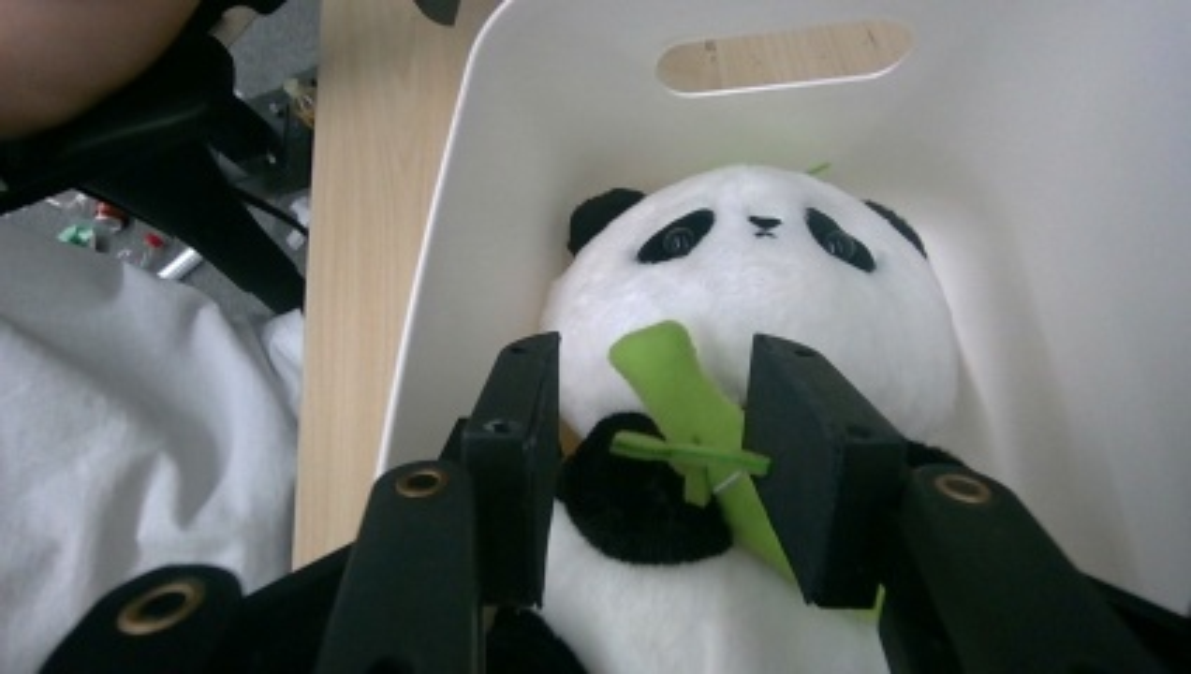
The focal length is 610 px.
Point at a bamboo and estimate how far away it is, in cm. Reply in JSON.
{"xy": [675, 372], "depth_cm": 14.5}
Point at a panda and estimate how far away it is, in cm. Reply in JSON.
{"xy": [759, 259], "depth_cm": 17.6}
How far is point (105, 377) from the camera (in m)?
0.381
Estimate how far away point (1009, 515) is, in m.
0.063
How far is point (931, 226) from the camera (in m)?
0.261
